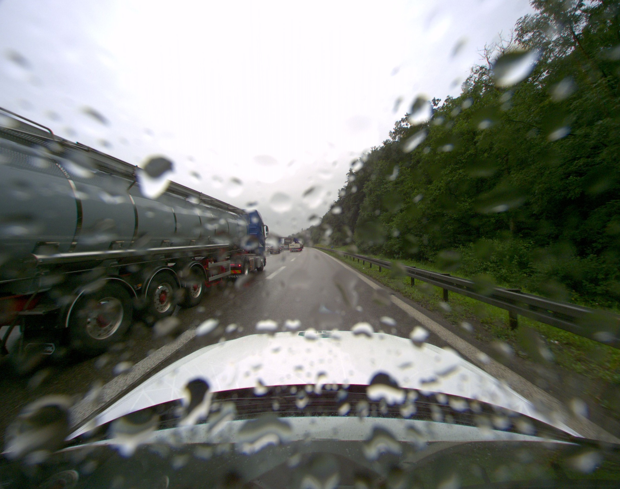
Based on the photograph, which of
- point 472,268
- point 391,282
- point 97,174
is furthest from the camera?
point 472,268

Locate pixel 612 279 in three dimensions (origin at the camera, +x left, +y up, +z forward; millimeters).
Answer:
(-9058, -1094, 7035)

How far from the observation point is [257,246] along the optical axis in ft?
43.9

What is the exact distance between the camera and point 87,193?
344 centimetres

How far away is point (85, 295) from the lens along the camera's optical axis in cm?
315

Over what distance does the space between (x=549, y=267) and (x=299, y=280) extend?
882 cm

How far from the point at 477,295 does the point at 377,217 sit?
96.0ft

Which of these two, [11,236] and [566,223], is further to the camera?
[566,223]

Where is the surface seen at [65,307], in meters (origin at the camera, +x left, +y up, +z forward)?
(3.09, -0.79, 2.89)

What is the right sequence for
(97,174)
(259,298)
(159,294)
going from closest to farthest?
(97,174)
(159,294)
(259,298)

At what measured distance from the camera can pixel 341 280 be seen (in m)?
9.85

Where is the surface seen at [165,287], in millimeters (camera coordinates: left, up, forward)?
(3098, -907, 4817)

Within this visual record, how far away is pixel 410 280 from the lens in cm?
907

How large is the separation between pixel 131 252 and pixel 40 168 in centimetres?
175

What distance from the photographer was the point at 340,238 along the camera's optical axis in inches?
2972

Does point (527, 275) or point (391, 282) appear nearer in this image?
point (391, 282)

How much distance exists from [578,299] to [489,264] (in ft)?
12.2

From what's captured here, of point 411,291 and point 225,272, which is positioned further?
point 225,272

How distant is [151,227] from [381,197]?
31554mm

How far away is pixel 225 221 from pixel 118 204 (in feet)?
16.1

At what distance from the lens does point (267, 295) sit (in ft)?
23.3

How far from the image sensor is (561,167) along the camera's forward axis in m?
8.67

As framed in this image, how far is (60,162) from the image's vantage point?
328 cm
